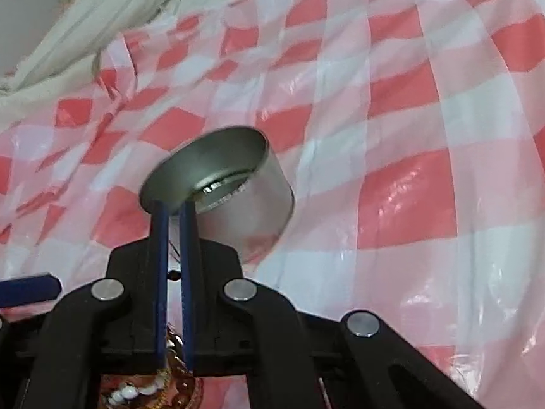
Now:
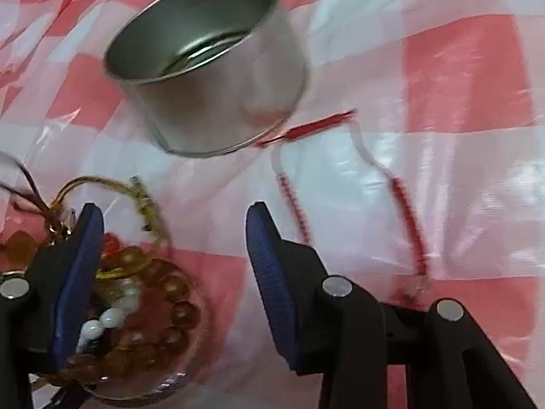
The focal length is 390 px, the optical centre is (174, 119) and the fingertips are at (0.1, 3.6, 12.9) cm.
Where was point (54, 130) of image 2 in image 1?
[97, 249]
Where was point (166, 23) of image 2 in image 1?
[186, 165]
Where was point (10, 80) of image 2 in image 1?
[51, 200]
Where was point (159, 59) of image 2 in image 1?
[181, 192]
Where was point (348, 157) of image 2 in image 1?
[316, 269]
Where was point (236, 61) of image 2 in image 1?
[238, 201]
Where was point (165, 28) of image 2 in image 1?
[185, 168]
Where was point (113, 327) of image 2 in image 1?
[144, 394]
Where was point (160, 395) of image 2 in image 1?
out of view
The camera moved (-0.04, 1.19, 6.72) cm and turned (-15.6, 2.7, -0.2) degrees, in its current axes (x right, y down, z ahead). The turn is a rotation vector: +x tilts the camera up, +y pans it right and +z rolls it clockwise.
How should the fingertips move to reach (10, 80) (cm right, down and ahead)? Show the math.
Same point in image 1: (51, 200)
Lens distortion: too large to triangulate
Depth ≈ 33.8 cm
Right of the camera ≈ -15.2 cm
Down from the camera ≈ -3.6 cm
Offset = (right, down, depth) − fingertips = (-15.2, -3.6, 33.8) − (0.1, 3.6, 12.9) = (-15.3, -7.2, 20.9) cm
Between the fingers? no
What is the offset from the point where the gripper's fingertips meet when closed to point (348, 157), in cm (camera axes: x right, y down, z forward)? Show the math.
Same point in image 1: (316, 269)
Lens distortion: too large to triangulate
Depth ≈ 14.2 cm
Right of the camera ≈ 6.8 cm
Down from the camera ≈ 1.5 cm
Offset = (right, down, depth) − fingertips = (6.8, 1.5, 14.2) − (0.1, 3.6, 12.9) = (6.7, -2.1, 1.3) cm
Between the fingers? no
